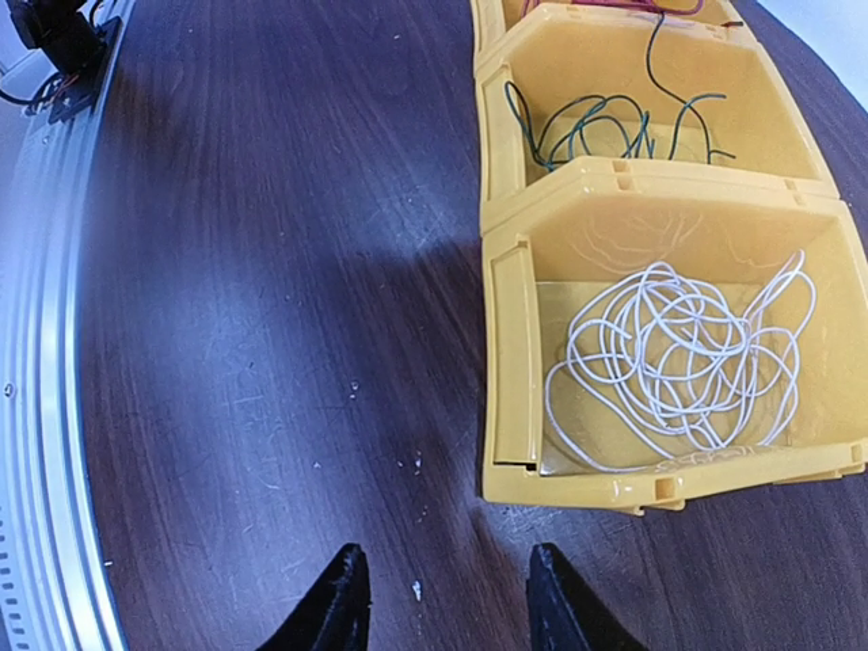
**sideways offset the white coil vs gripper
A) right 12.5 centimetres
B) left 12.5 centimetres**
A)

